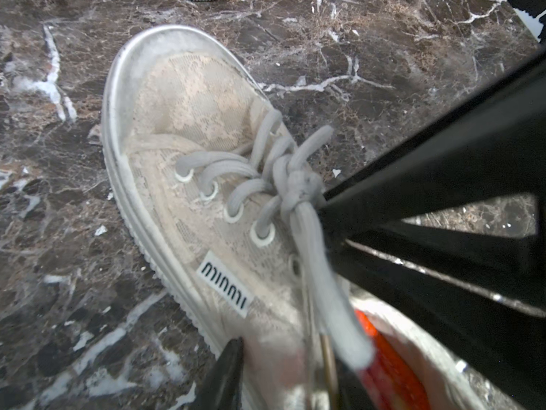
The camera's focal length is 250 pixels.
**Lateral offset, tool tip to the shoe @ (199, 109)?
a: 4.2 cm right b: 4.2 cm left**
b

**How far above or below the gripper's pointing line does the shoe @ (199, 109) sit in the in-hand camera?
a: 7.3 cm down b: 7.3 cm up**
b

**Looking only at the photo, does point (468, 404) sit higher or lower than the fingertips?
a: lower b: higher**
a

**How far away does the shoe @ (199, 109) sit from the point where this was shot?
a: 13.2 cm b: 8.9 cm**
a

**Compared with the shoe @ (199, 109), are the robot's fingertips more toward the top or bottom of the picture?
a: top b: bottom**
b

